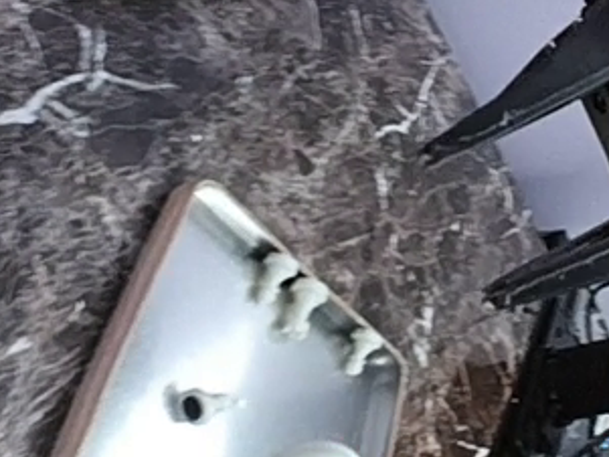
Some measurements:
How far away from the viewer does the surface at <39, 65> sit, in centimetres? Close to 26.5 centimetres.
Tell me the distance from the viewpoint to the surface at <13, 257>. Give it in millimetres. Roughly 235 millimetres from the viewpoint.
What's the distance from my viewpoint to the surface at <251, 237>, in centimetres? Maybe 32.6 centimetres.
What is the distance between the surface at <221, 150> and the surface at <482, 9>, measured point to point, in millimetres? roughly 398 millimetres
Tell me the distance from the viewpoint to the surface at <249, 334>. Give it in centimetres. 31.5 centimetres, roughly.
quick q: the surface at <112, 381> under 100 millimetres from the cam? no
